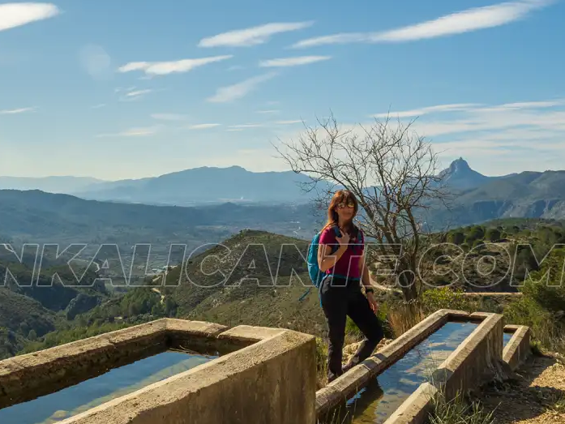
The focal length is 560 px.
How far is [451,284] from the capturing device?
11.3 m

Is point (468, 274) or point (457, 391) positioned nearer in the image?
point (457, 391)

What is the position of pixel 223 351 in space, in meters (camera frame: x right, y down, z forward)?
(-0.39, 0.93, 3.70)

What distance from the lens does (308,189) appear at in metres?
10.6

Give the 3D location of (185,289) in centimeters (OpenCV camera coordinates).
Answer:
(-1108, 888, 6340)

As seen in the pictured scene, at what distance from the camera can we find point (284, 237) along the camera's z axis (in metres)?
58.6

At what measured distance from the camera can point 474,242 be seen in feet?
108

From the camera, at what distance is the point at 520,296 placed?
17.2 m

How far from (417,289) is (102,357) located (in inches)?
317

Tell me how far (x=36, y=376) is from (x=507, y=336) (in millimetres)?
7554

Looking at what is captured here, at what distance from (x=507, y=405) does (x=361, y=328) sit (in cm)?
169

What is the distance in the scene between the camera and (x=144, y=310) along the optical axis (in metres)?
62.8

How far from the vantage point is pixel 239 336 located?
3.59 metres

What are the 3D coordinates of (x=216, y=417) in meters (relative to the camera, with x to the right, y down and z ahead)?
(-0.28, 0.86, 2.32)

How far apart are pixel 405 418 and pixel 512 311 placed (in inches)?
375

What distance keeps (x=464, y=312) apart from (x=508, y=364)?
4.92ft

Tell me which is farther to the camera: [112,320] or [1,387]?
[112,320]

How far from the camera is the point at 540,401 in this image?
5866mm

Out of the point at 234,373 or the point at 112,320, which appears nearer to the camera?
the point at 234,373

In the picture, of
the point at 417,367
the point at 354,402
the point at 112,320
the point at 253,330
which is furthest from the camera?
the point at 112,320

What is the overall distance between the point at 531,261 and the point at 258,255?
2960 centimetres

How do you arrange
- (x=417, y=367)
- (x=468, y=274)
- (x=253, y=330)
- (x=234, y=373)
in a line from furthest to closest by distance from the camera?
(x=468, y=274)
(x=417, y=367)
(x=253, y=330)
(x=234, y=373)

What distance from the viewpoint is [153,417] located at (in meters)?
2.01
